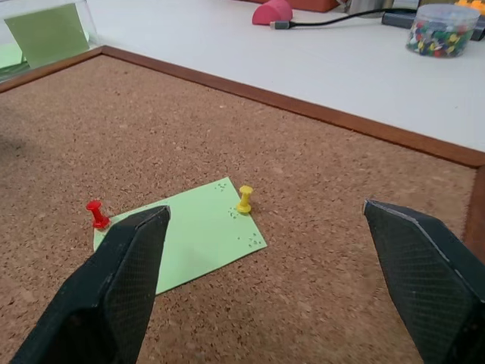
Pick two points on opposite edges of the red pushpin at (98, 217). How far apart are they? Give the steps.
Real size ≈ 1.5 cm
Edge pixels: (92, 200), (103, 229)
Size in the image = √((103 - 92)² + (229 - 200)²) = 31 px
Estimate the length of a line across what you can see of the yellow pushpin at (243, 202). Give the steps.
Real size ≈ 1.5 cm
Edge pixels: (243, 214), (245, 185)
Size in the image = √((245 - 243)² + (214 - 185)²) = 29 px
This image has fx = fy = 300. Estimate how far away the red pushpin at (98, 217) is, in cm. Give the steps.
Distance from the camera = focal length · real size / size in the image = 300 · 1.5 / 31 = 14.5 cm
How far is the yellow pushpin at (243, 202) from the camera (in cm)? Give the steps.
Distance from the camera = focal length · real size / size in the image = 300 · 1.5 / 29 = 15.5 cm
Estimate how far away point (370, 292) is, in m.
0.119
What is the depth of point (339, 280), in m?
0.123
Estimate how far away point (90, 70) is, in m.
0.298
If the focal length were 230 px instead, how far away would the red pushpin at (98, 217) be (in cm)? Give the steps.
Distance from the camera = focal length · real size / size in the image = 230 · 1.5 / 31 = 11.1 cm
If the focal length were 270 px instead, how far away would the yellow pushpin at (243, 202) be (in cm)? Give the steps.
Distance from the camera = focal length · real size / size in the image = 270 · 1.5 / 29 = 14.0 cm
